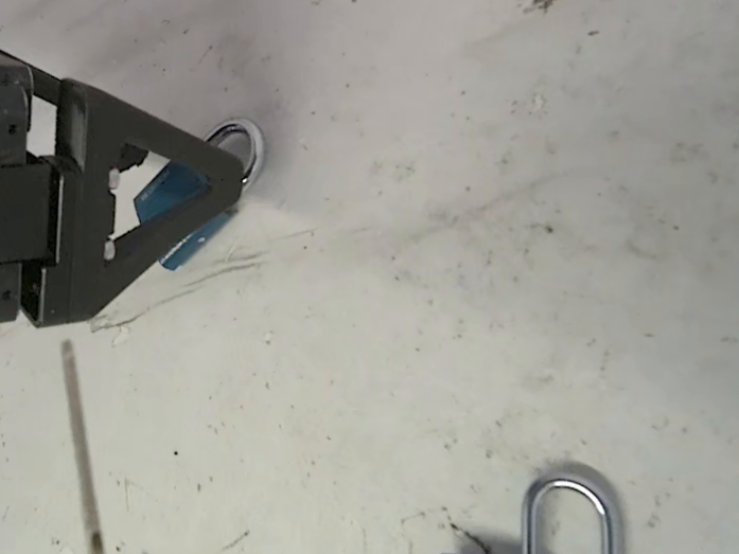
> quick q: the spot at (585,246) farther from cam than the spot at (324,143)? Reply YES or NO.
NO
> Check which of the spot at (11,77) and the spot at (314,426) is farther from the camera.
spot at (314,426)
> Which one is more distant from the lens: the spot at (630,113) or the spot at (374,109)?
spot at (374,109)
> what is distance of the spot at (99,271) to the camera
(Unit: cm) Number only.
20.2
> Could you work out the distance between the spot at (324,143) and the spot at (374,109) (cm)? Number only.
2.1
> How far are the spot at (314,426) and the spot at (585,246) from each other (cm)? Number only.
9.6
